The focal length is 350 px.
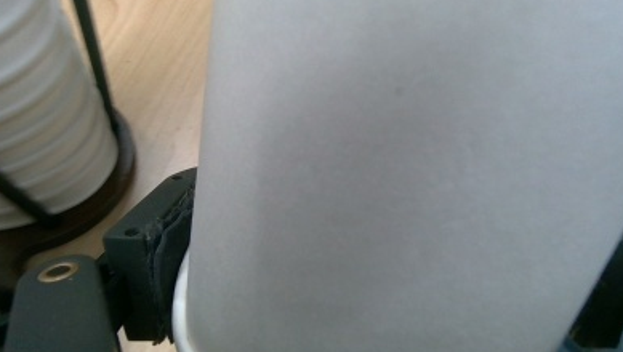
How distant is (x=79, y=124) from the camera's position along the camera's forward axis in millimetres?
157

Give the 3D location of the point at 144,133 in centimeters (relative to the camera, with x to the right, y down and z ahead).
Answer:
(-10.7, -2.7, 22.5)

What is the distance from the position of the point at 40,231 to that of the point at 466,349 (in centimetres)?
19.6

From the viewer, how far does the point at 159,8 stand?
0.288 m

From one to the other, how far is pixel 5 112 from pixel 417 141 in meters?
0.143

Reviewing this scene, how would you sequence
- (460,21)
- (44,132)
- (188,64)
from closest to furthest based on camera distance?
(460,21), (44,132), (188,64)

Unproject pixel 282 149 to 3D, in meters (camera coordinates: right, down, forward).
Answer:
(-0.004, -0.004, 0.049)

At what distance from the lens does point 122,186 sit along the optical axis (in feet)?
0.642

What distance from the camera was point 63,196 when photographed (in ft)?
0.553

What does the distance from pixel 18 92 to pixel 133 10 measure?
195 mm

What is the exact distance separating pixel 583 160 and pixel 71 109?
17.5 cm

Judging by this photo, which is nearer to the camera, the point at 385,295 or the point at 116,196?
the point at 385,295

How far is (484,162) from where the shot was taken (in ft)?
0.147

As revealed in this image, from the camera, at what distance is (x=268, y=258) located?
0.054 meters

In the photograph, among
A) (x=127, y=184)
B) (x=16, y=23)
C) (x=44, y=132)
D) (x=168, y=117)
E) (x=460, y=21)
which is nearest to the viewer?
(x=460, y=21)

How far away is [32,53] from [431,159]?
0.459 feet

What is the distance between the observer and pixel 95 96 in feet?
0.561

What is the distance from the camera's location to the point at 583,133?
44mm

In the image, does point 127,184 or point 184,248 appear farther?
point 127,184

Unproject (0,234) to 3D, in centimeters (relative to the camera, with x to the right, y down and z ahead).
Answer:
(-14.8, 2.8, 16.6)

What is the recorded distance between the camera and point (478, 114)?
43mm

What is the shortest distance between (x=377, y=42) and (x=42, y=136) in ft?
0.495

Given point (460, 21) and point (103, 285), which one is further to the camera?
point (103, 285)
